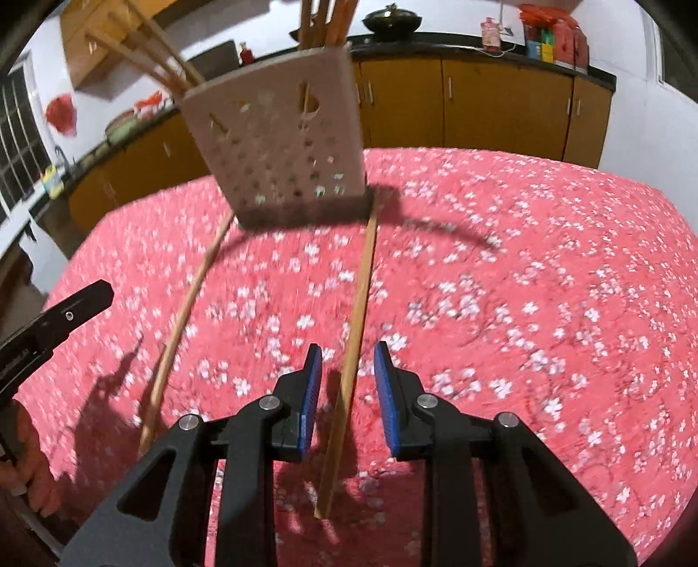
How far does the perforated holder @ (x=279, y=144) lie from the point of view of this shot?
174 mm.

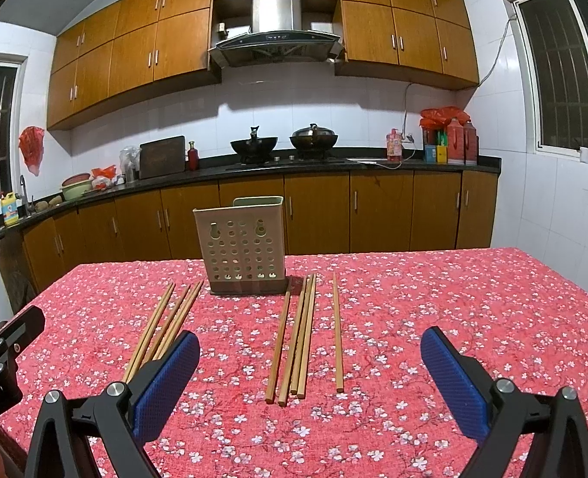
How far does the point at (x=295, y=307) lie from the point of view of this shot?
374 mm.

